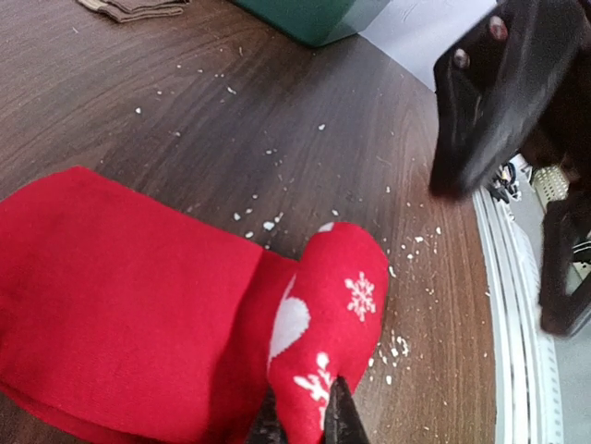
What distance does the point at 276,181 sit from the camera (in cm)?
16.0

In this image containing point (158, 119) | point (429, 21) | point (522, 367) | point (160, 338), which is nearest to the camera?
point (160, 338)

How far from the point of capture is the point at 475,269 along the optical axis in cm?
22.6

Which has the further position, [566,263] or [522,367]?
[522,367]

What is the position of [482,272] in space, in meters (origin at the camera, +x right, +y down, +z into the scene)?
(0.150, 0.035, 0.231)

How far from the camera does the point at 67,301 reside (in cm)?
7.1

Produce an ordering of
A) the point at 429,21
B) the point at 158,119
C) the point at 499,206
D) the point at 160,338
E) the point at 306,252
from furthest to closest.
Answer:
the point at 429,21 → the point at 499,206 → the point at 158,119 → the point at 306,252 → the point at 160,338

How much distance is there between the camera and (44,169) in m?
0.095

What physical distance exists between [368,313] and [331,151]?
0.420 feet

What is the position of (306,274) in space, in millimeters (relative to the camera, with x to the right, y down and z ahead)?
(1, 14, 99)

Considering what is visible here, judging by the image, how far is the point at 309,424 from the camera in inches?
2.59

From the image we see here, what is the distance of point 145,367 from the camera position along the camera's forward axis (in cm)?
7.5

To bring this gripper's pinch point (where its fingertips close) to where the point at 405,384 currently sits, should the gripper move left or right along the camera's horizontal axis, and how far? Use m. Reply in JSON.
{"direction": "right", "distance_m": 0.049}

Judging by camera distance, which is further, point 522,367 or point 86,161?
point 522,367

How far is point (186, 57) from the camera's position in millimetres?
178

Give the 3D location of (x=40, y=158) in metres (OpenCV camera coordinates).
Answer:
(-0.111, -0.030, 0.096)

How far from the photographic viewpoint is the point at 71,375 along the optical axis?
62 millimetres

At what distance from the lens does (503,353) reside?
189 millimetres

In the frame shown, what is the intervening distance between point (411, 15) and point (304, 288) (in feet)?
1.949

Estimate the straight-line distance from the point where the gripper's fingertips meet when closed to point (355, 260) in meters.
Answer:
0.047

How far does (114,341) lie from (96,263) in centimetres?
2.6

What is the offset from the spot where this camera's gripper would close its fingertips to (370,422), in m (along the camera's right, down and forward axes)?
(0.028, 0.029, 0.020)

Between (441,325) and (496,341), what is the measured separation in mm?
70

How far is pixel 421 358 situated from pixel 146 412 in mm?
133

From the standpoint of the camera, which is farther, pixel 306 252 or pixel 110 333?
pixel 306 252

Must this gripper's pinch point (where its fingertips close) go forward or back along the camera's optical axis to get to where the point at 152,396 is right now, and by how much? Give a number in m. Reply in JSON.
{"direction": "back", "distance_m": 0.021}

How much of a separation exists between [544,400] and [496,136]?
0.269 m
